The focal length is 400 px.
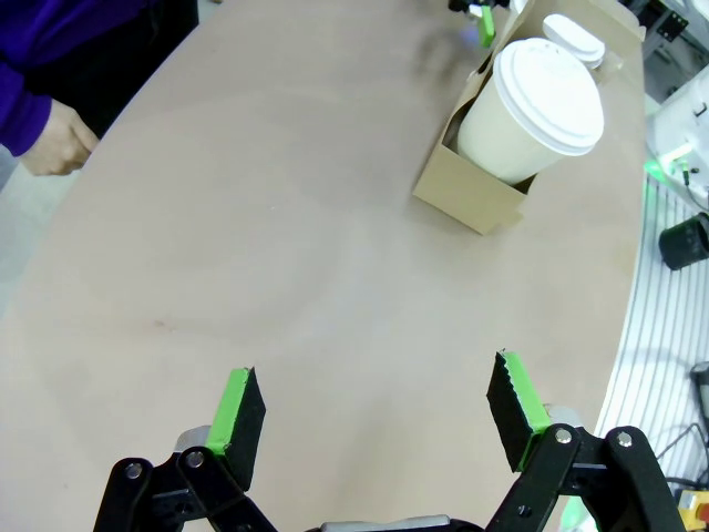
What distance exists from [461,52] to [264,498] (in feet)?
1.761

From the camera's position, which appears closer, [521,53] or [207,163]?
[521,53]

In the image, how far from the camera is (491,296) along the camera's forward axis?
1.211 ft

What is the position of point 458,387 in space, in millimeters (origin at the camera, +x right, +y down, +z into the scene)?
(93, 104, 344)

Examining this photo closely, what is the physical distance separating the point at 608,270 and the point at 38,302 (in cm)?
61.2

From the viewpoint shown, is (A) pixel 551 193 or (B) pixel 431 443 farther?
(A) pixel 551 193

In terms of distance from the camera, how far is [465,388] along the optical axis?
34.5 centimetres

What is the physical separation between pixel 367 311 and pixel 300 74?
269 millimetres

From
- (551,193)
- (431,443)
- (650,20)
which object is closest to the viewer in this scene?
(431,443)

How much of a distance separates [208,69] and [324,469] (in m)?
0.430

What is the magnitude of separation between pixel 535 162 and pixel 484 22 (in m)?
0.171

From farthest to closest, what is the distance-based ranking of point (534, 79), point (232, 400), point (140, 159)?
point (140, 159) > point (534, 79) > point (232, 400)

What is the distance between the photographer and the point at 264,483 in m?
0.304

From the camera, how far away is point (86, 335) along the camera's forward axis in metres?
0.314

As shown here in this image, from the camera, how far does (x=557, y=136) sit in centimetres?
22.4

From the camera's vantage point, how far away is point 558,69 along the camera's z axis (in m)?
0.230

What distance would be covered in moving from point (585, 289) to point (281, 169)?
34.1cm

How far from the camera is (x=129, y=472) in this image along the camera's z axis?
8.2 cm

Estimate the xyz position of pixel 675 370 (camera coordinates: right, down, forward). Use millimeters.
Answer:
(567, 175, 532)

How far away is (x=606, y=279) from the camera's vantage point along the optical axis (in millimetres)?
392

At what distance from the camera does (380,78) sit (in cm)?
41.8

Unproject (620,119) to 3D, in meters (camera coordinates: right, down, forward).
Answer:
(0.386, -0.221, 0.462)

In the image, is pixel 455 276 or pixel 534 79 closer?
pixel 534 79
